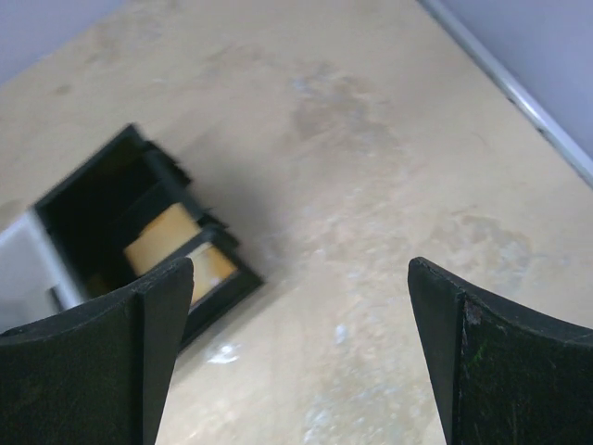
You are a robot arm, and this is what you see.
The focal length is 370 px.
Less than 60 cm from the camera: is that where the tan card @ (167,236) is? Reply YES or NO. YES
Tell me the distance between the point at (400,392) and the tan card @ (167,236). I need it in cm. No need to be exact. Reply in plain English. Estimated: 26 cm.
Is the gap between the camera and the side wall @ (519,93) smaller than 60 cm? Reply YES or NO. YES
